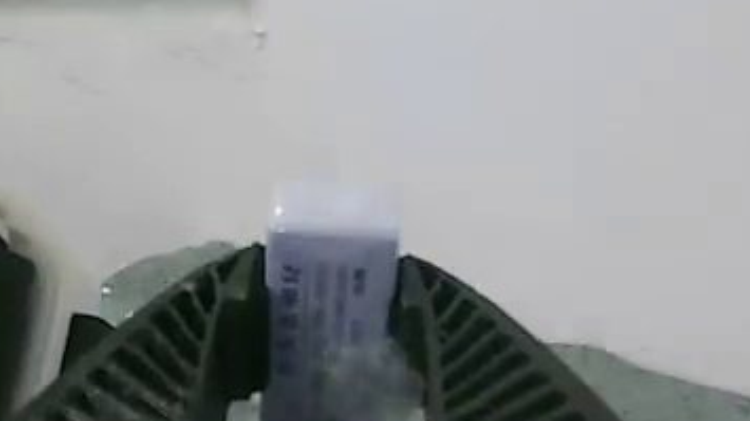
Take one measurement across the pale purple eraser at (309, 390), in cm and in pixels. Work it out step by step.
Real size ≈ 1.6 cm
Edges: (267, 389), (385, 394)
Size in the image = √((385 − 267)² + (394 − 389)²) = 118 px
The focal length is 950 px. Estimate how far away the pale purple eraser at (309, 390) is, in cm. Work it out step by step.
Distance from the camera = focal length × real size / size in the image = 950 × 1.6 / 118 = 12.9 cm
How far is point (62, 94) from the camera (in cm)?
86.7
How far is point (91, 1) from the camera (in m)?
0.791
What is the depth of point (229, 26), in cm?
69.3
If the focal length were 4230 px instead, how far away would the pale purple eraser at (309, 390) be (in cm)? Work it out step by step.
Distance from the camera = focal length × real size / size in the image = 4230 × 1.6 / 118 = 57.4 cm
